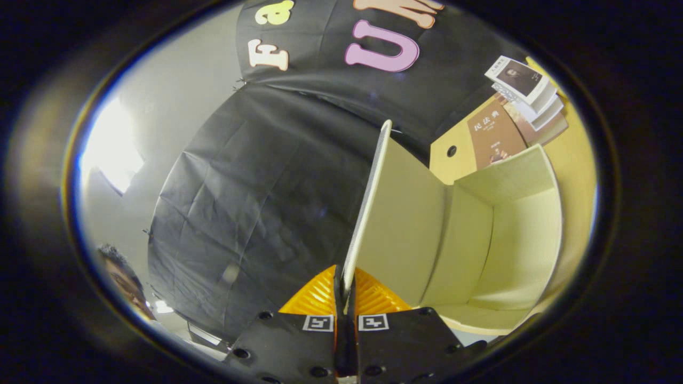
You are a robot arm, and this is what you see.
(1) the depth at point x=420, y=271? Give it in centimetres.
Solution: approx. 20.7 cm
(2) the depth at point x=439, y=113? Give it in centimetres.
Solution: approx. 68.2 cm
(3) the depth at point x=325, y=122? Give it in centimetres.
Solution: approx. 85.4 cm
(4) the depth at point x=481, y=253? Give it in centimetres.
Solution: approx. 26.8 cm
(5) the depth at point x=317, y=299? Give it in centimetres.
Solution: approx. 9.0 cm
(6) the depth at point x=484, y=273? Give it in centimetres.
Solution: approx. 26.2 cm
